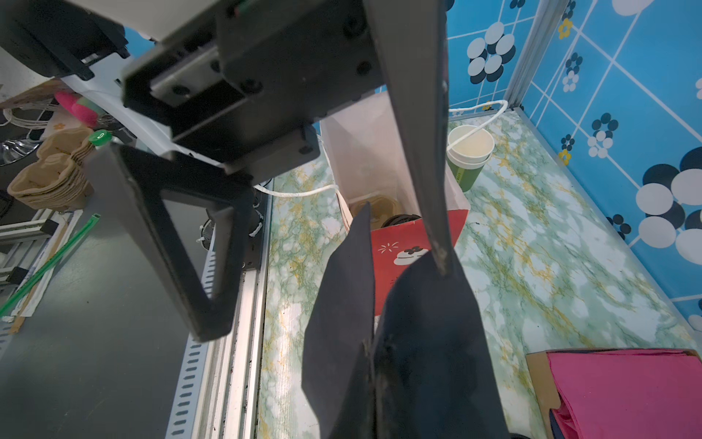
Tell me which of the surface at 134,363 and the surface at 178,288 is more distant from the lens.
The surface at 134,363.
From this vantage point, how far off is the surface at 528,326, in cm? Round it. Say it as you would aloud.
Forty-two centimetres.
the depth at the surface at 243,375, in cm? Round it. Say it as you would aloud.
Forty centimetres.
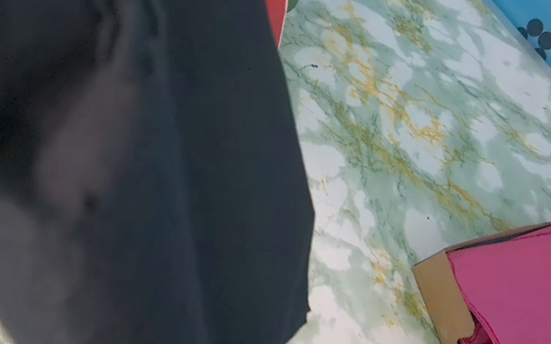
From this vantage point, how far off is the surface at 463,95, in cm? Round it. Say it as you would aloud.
Fifty-five centimetres.
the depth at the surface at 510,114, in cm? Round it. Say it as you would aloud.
Fifty-four centimetres.
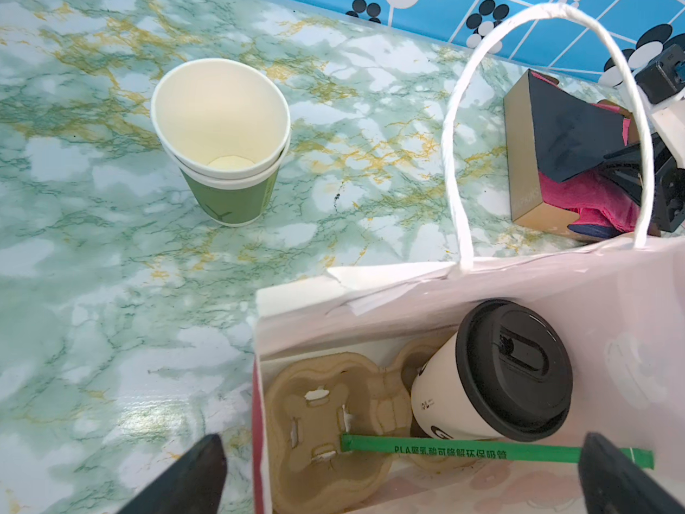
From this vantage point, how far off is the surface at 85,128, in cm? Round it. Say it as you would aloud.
Thirty-eight centimetres.
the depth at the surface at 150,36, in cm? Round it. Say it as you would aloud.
Forty-three centimetres.
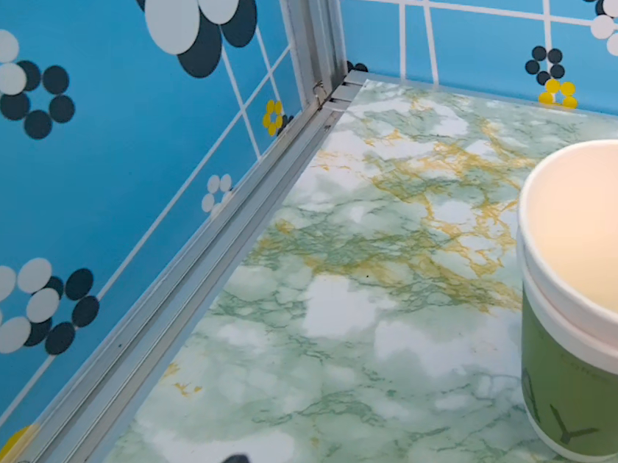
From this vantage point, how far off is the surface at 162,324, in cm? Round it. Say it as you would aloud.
Thirty-six centimetres.
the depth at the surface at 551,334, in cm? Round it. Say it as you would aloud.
Sixteen centimetres.
